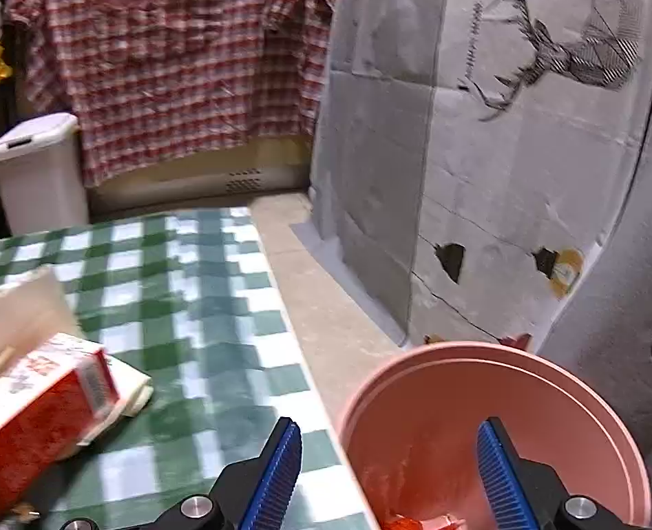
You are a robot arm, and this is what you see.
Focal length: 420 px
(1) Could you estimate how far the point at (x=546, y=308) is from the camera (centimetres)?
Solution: 43.6 centimeters
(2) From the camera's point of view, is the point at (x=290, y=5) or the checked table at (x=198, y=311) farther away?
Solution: The point at (x=290, y=5)
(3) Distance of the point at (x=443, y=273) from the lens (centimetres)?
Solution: 59.6 centimeters
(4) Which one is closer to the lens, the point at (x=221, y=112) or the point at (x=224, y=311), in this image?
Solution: The point at (x=224, y=311)
